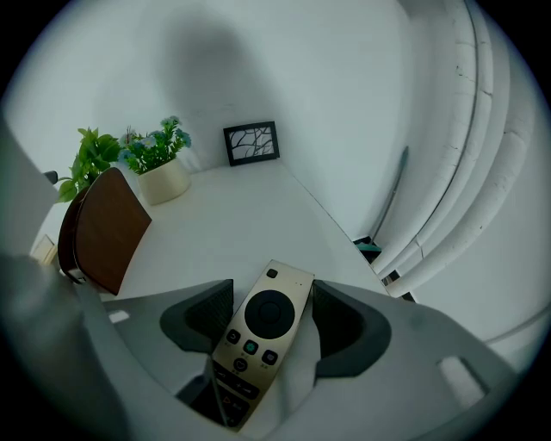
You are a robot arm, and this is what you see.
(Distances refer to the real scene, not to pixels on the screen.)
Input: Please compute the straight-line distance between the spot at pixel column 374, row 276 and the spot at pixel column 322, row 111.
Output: 0.476 metres.
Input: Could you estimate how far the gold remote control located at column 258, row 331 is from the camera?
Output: 0.082 metres.
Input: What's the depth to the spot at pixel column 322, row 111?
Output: 0.341 metres.
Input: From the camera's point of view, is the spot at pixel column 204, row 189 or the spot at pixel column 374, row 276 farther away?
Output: The spot at pixel column 204, row 189.
